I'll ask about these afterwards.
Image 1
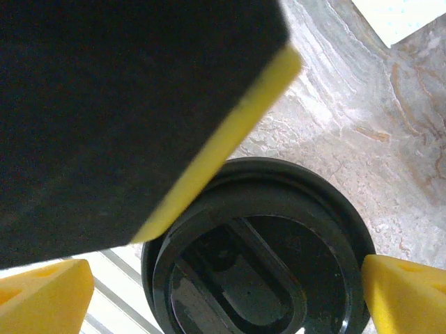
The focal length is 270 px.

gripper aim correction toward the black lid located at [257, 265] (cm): right 0.9 and up 0.9
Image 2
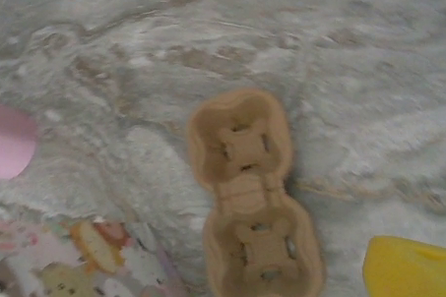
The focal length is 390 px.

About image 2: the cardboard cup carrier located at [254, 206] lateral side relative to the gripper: right
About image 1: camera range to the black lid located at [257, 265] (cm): 8.4
